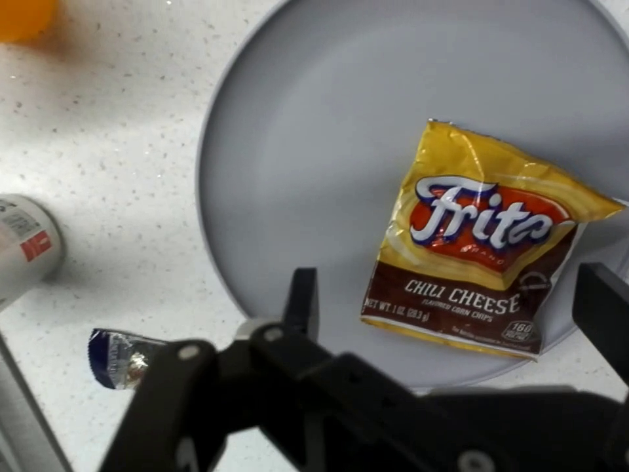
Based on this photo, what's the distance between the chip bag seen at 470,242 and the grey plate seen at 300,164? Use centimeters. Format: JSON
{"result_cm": 11}
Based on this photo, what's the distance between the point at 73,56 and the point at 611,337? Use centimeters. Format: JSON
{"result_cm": 28}
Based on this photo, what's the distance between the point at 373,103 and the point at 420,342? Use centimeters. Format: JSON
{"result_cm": 16}
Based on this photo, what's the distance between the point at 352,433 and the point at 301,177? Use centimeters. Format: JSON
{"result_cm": 21}
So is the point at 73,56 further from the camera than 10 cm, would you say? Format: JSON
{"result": true}
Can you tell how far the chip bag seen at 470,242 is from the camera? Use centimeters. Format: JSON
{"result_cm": 27}
